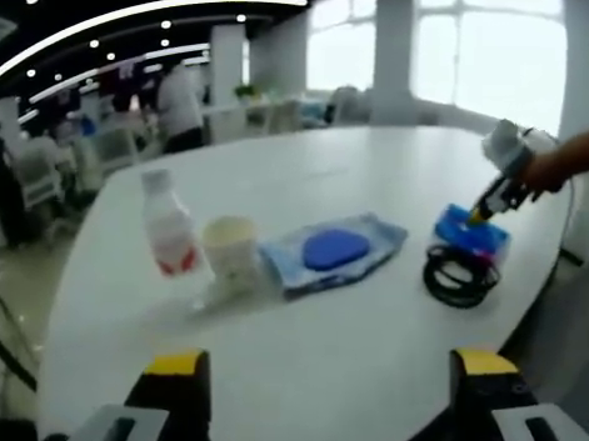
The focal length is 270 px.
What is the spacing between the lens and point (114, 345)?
0.248 metres

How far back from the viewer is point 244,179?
2.319 ft

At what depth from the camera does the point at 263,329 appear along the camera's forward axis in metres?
0.280

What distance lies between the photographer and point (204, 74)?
5.188 meters

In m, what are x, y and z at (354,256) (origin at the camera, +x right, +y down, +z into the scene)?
(0.086, 0.052, 0.374)

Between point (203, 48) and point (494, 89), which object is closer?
point (494, 89)

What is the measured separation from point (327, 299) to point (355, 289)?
0.042 metres

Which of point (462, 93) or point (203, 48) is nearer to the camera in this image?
point (462, 93)

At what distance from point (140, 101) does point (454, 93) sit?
3478 millimetres

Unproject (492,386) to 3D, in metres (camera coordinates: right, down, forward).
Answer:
(0.068, 0.058, 0.060)

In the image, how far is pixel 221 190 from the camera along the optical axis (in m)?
0.644

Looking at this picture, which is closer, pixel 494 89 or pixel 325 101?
pixel 494 89

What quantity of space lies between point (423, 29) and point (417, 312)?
3.234 m

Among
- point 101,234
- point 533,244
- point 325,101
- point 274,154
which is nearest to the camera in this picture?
point 533,244

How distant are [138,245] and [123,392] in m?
0.303

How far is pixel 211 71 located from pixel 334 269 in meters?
5.940

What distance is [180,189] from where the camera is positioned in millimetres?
673

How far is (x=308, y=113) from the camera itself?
10.137 ft

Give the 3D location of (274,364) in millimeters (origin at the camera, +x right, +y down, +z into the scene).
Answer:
(-23, 142, 238)

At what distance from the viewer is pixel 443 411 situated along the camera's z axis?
168 mm

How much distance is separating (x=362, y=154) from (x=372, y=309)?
2.328ft

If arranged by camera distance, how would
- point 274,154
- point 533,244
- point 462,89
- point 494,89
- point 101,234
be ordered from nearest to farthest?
point 533,244, point 101,234, point 274,154, point 494,89, point 462,89

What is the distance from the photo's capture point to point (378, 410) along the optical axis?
18.4 cm
